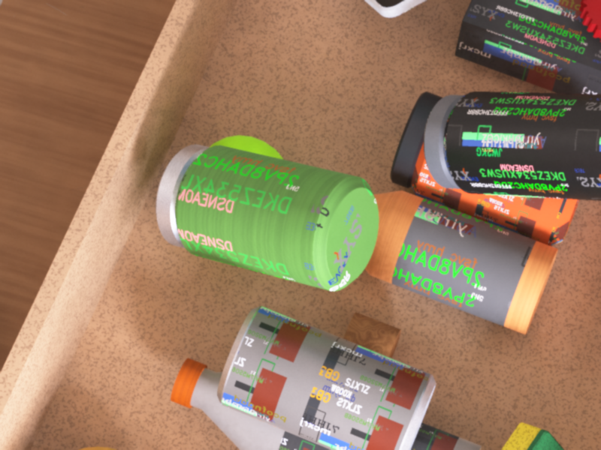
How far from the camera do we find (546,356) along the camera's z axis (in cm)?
150.6

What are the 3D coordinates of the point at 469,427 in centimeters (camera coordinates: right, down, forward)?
(11.1, 13.3, 148.9)

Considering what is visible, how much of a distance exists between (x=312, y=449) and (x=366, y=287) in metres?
0.143

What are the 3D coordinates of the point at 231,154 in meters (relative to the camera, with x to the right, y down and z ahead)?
(-0.043, -0.044, 1.418)

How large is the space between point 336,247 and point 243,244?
60 mm

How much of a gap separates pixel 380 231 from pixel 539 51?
0.169 m

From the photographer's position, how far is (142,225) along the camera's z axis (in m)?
1.540

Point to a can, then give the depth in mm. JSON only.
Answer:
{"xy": [322, 385], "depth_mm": 1367}

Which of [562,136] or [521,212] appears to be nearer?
[562,136]

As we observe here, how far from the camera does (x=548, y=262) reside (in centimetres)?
146.7

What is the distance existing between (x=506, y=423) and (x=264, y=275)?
190 millimetres

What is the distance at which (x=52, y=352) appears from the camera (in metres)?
1.446

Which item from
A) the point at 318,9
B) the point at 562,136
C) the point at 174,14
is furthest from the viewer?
the point at 318,9

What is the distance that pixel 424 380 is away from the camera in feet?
4.521

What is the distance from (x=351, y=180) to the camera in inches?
54.36

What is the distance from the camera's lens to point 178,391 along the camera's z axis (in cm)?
145.6

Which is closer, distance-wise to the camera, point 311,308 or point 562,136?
point 562,136

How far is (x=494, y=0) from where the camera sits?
60.58 inches
